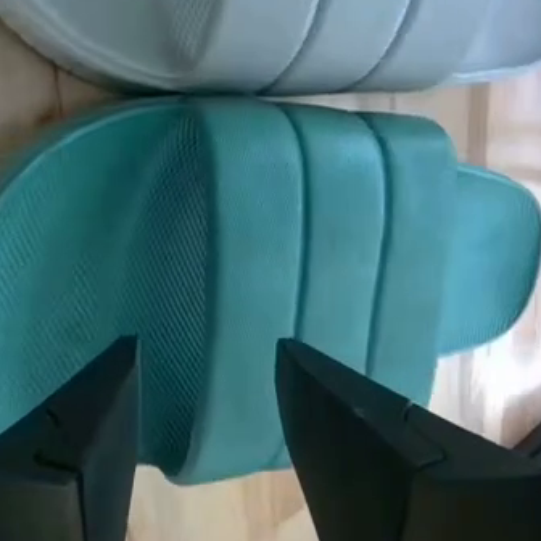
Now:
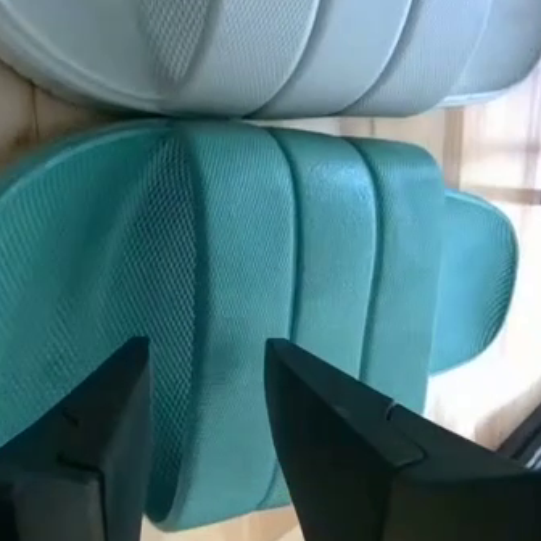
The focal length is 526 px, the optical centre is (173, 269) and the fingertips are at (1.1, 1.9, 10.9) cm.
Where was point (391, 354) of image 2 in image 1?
[401, 329]
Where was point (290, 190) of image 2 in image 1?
[300, 164]
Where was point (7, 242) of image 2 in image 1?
[31, 212]
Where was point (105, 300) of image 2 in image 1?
[123, 266]
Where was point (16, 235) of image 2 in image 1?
[40, 206]
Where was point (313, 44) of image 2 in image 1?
[319, 21]
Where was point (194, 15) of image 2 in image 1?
out of view
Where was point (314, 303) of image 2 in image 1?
[323, 274]
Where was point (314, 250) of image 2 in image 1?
[323, 222]
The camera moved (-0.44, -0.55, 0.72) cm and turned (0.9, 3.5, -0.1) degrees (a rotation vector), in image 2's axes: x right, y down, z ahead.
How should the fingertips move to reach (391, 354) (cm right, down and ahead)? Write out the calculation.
Same point in image 1: (401, 329)
Lens distortion: small
With the camera's turn undone = (401, 329) rotated by (-0.9, -3.5, 0.1) degrees = (364, 336)
Disparity in x = 364 - 391 = -27 px
Pixels from centre = 364 - 173 = 191 px
Depth = (focal length × move right - pixels from centre × move ahead) / disparity = (526 × (-0.44) - 191 × 0.72) / (-27) = (-231.44 - 137.52) / (-27) = -368.96 / (-27) = 13.7 cm
Right of the camera = (x - centre x) × depth / focal length = (391 - 173) × 13.7 / 526 = 5.7 cm
Down from the camera = (y - centre y) × depth / focal length = (354 - 269) × 13.7 / 526 = 2.2 cm
Offset = (right, down, depth) - fingertips = (5.7, 2.2, 13.7) - (1.1, 1.9, 10.9) = (4.6, 0.3, 2.8) cm
Between the fingers? no
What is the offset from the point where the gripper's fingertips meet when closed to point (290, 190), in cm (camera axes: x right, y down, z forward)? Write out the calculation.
Same point in image 1: (300, 164)
Lens distortion: small
With the camera's turn undone = (300, 164) rotated by (-0.9, -3.5, 0.1) degrees = (266, 174)
Disparity in x = 266 - 290 = -24 px
Pixels from centre = 266 - 173 = 93 px
Depth = (focal length × move right - pixels from centre × move ahead) / disparity = (526 × (-0.44) - 93 × 0.72) / (-24) = (-231.44 - 66.96) / (-24) = -298.4 / (-24) = 12.4 cm
Right of the camera = (x - centre x) × depth / focal length = (290 - 173) × 12.4 / 526 = 2.8 cm
Down from the camera = (y - centre y) × depth / focal length = (190 - 269) × 12.4 / 526 = -1.9 cm
Offset = (right, down, depth) - fingertips = (2.8, -1.9, 12.4) - (1.1, 1.9, 10.9) = (1.7, -3.8, 1.5) cm
Between the fingers? no
